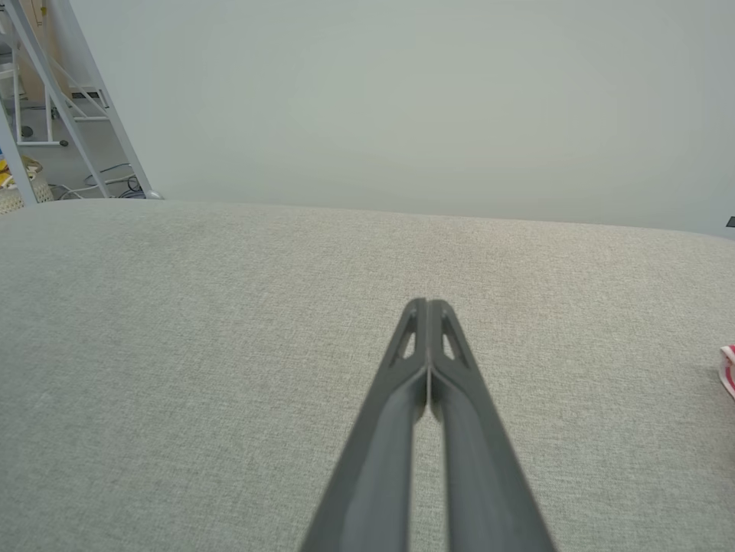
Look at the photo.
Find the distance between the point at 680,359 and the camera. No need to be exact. 258 millimetres
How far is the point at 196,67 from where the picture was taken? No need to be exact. 679 millimetres
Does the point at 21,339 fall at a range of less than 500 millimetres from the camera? Yes
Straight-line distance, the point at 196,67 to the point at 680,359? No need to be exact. 803 millimetres
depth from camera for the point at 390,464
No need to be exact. 62 millimetres
